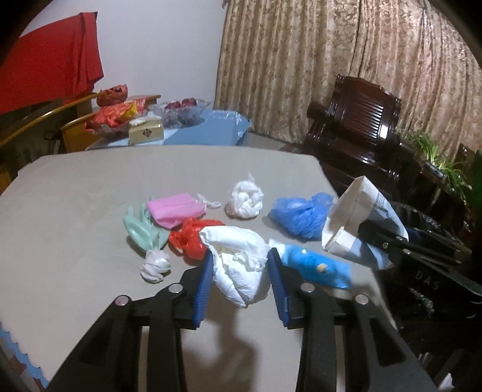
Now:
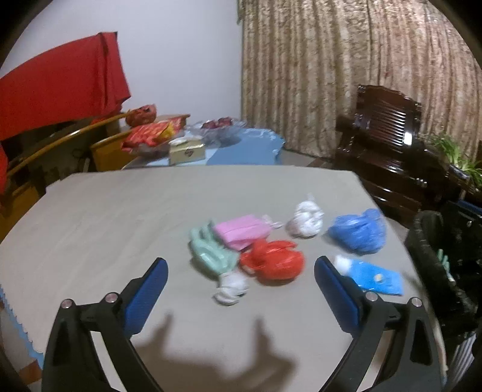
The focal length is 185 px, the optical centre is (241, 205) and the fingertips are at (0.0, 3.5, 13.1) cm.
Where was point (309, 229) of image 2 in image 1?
[247, 210]
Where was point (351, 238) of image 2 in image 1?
[292, 222]
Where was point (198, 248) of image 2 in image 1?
[128, 224]
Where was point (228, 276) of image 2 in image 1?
[151, 254]
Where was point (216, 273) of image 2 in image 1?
[143, 249]
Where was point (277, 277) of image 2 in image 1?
[198, 257]
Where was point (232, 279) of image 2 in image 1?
[155, 256]
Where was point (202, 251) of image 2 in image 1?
[131, 227]
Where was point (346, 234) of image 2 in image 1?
[288, 218]
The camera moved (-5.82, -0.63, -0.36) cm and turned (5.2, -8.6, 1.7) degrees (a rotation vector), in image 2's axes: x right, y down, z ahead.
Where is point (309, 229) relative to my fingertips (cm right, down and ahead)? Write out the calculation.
Same point in image 1: (247, 210)
Lens distortion: too large to triangulate
Depth ≈ 28.4 cm
Right of the camera ≈ 11.1 cm
Down from the camera ≈ 3.9 cm
Offset = (right, down, depth) - fingertips = (11.1, 3.9, 28.4) - (0.0, 3.5, 13.1) = (11.1, 0.4, 15.3) cm
Between the fingers? no
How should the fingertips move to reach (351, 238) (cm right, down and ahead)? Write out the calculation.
Same point in image 1: (292, 222)
Lens distortion: too large to triangulate
Depth ≈ 24.8 cm
Right of the camera ≈ 17.2 cm
Down from the camera ≈ 5.2 cm
Offset = (right, down, depth) - fingertips = (17.2, 5.2, 24.8) - (0.0, 3.5, 13.1) = (17.2, 1.7, 11.7) cm
Between the fingers? no
